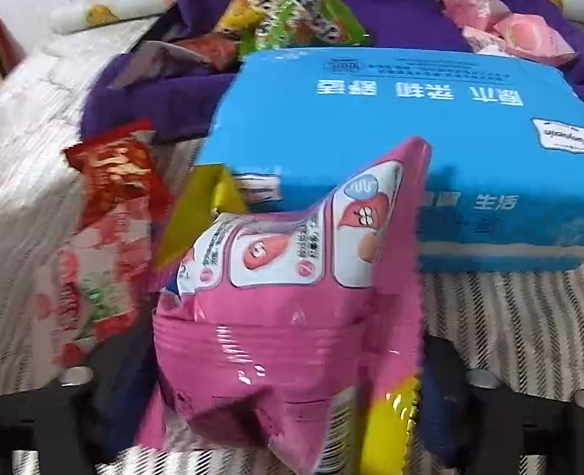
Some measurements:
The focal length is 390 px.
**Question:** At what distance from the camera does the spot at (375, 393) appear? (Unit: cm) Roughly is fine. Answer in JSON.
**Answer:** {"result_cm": 8}

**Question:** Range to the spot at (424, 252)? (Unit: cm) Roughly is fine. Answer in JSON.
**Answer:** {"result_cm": 14}

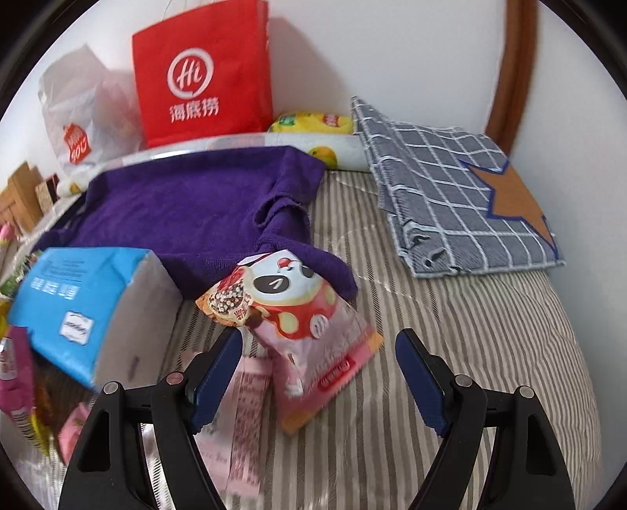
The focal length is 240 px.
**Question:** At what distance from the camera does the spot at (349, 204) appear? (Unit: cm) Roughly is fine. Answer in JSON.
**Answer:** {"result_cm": 25}

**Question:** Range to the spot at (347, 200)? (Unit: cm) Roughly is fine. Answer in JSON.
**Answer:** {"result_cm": 26}

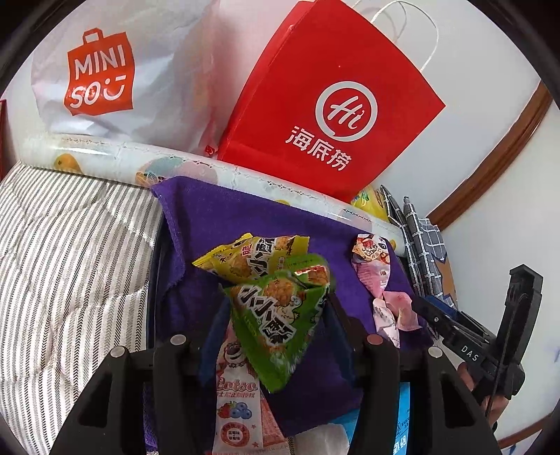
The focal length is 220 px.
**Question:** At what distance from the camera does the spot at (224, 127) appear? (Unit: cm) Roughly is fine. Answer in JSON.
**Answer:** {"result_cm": 30}

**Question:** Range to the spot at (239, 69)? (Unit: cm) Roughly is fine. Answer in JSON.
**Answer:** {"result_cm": 24}

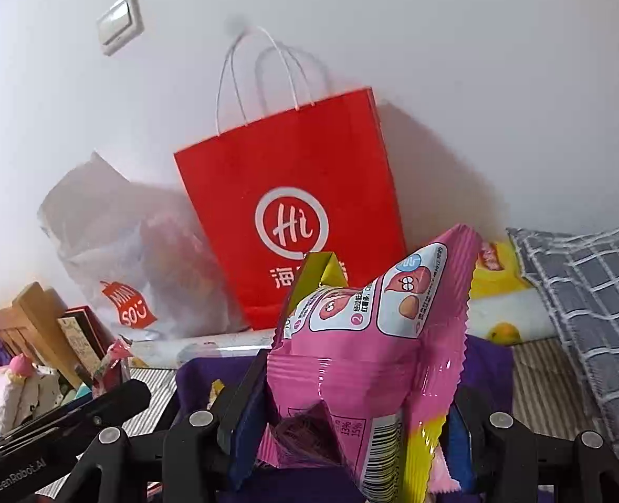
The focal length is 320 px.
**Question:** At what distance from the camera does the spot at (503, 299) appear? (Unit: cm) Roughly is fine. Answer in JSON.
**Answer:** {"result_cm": 30}

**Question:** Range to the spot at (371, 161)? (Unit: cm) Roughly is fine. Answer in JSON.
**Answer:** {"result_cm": 29}

